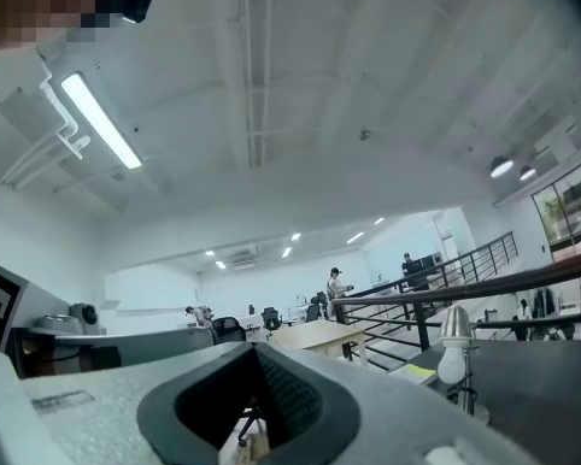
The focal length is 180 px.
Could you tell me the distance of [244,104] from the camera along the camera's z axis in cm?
178.6

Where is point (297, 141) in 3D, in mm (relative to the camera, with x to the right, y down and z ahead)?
(139, -1483, 2864)

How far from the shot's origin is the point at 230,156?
260.1 cm

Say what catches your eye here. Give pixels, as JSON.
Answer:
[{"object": "lamp", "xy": [456, 349]}]

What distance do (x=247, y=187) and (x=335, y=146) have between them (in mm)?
1788

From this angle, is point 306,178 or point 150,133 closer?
point 150,133

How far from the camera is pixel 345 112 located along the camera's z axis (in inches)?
102.23

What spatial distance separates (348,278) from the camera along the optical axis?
206.07 inches

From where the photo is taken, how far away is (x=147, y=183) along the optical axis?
210.5cm

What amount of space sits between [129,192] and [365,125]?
4095mm

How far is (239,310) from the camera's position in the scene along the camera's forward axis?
458.0 cm

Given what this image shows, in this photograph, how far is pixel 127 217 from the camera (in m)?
2.238

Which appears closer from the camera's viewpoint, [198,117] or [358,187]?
[198,117]

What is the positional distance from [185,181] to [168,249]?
116.5 centimetres

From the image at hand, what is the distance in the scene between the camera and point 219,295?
4.606 meters

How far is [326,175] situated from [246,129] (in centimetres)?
150.8

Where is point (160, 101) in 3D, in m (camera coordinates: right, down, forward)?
(-1.311, -1.469, 1.441)

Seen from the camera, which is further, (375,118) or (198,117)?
(375,118)
